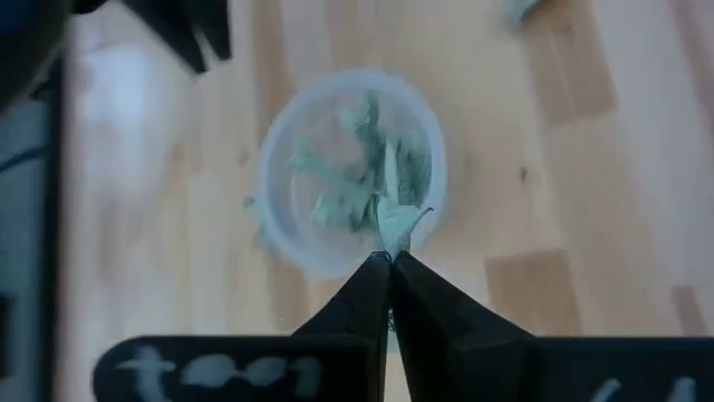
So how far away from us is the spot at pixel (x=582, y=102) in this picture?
213 mm
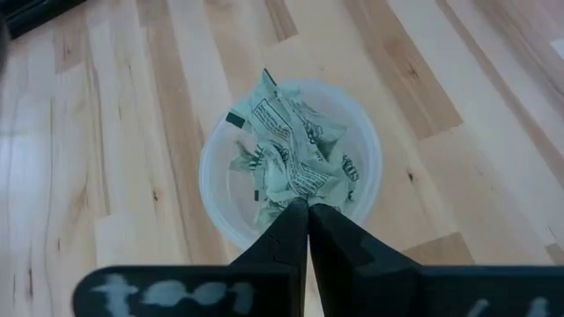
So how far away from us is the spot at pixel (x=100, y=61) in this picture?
358 mm
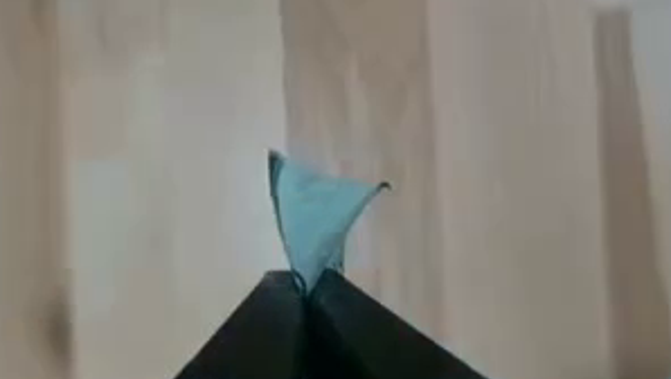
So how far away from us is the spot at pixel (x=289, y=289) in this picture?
98 mm
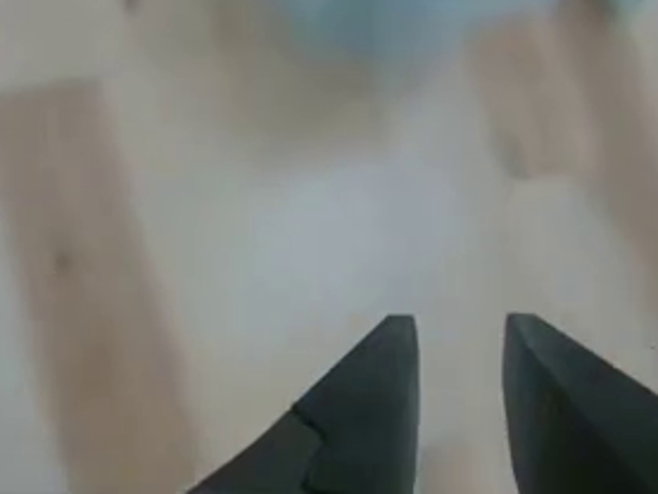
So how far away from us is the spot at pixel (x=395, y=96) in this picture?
291 mm
